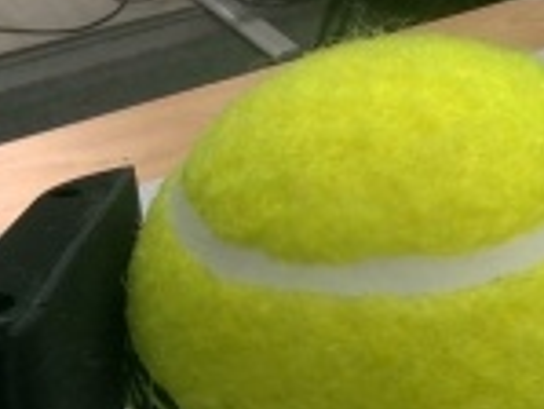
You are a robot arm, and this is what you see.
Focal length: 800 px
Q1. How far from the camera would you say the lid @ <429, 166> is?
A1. I can't tell, because I don't see any lid.

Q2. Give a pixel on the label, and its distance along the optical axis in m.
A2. I don't see the label anywhere in the frame.

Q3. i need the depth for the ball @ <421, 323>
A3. I'd say 0.074 metres.

